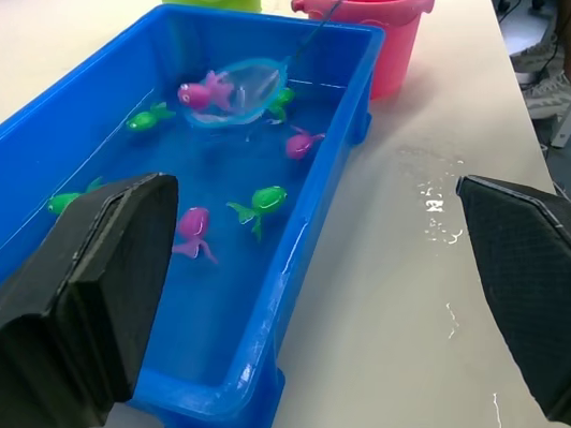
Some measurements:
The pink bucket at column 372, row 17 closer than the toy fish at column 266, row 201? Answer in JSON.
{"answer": false}
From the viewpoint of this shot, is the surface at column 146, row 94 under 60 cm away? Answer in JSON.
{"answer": true}
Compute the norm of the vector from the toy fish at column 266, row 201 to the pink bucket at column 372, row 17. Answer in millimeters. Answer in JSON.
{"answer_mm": 165}
